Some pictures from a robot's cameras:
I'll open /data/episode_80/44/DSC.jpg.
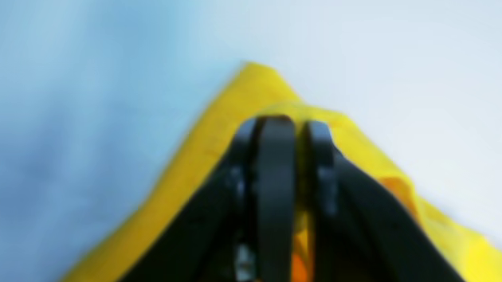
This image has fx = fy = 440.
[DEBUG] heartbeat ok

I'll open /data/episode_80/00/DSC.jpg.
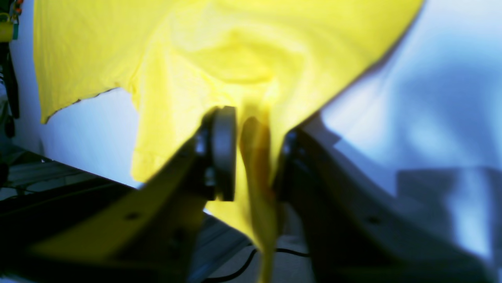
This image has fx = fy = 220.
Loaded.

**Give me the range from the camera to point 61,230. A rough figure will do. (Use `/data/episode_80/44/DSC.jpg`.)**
~234 millimeters.

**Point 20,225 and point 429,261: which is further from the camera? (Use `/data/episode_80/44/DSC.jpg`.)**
Point 20,225.

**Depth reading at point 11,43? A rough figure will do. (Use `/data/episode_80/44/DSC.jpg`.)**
~263 millimeters.

